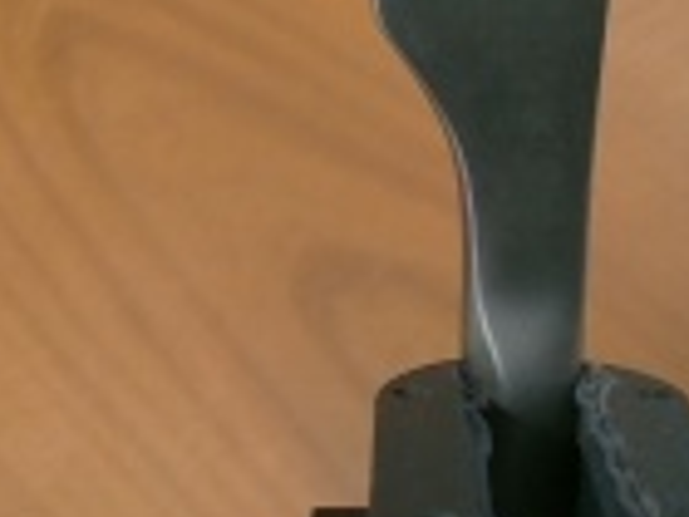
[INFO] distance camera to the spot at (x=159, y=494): 193 millimeters
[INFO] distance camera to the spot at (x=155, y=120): 223 millimeters
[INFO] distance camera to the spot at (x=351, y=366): 187 millimeters
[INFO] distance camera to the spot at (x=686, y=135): 178 millimeters
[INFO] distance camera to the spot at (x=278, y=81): 215 millimeters
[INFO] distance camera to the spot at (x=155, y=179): 218 millimeters
